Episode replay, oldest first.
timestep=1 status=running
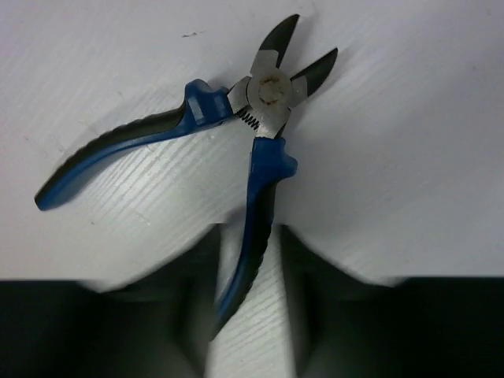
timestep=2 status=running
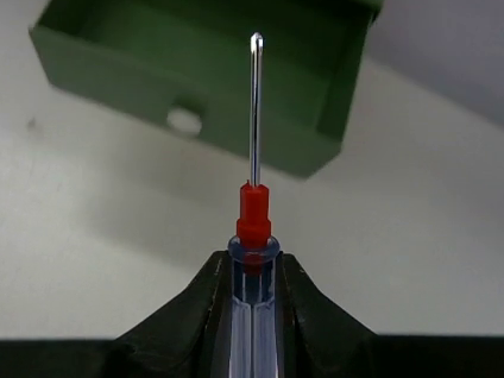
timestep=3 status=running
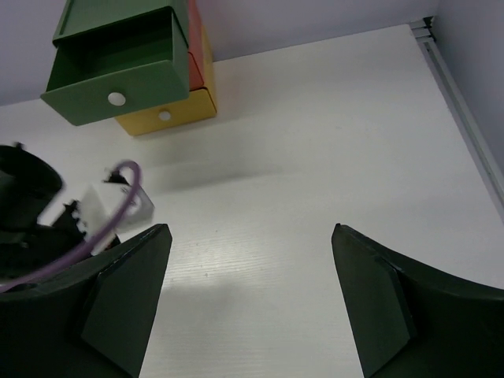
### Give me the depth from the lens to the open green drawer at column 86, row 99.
It's 16.0 inches away.

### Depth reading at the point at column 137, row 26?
Around 20.1 inches.

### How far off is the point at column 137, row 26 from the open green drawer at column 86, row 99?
About 7.2 inches apart.

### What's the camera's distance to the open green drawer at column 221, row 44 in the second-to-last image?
The depth is 13.1 inches.

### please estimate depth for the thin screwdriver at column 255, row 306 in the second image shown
About 5.6 inches.

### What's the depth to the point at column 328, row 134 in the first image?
Around 5.4 inches.

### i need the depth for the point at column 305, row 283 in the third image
About 16.0 inches from the camera.

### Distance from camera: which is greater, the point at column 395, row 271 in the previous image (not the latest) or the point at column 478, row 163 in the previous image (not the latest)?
The point at column 478, row 163 in the previous image (not the latest), by depth.

